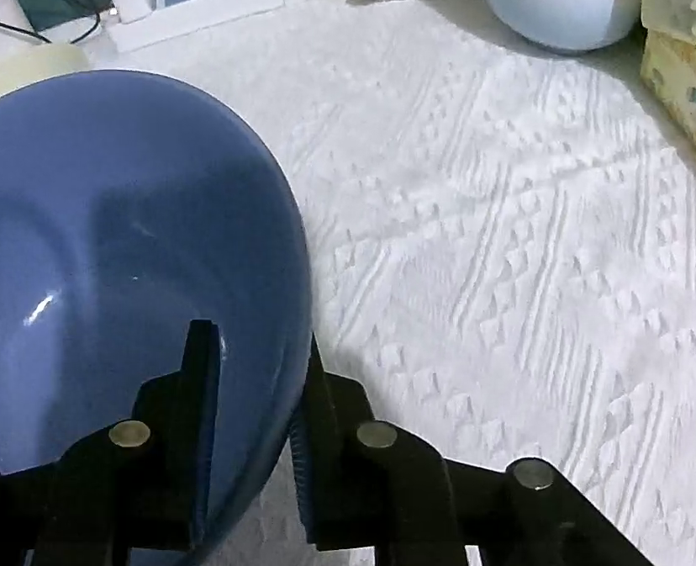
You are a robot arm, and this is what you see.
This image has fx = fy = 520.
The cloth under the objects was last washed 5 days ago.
Operator: Estimate the distance between the camera and the spot at (x=637, y=213). Use a full sentence.
Robot: The camera sees the spot at (x=637, y=213) at a depth of 219 millimeters.
Operator: What's the camera depth reading for the spot at (x=507, y=72)? Use a full sentence.
Robot: Seen from the camera, the spot at (x=507, y=72) lies at a depth of 289 millimeters.
Operator: Has the spot at (x=598, y=343) got more than 100 millimeters of space between it and the camera? Answer yes or no.
Robot: yes
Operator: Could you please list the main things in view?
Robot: Blue bowl, white textured cloth, black gripper, part of a pale blue object, yellowish patterned item
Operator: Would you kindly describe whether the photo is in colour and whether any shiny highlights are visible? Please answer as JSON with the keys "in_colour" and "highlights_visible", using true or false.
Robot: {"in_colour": true, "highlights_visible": true}
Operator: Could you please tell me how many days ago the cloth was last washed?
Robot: 5 days ago
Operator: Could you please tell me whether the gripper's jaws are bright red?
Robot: No, they are black.
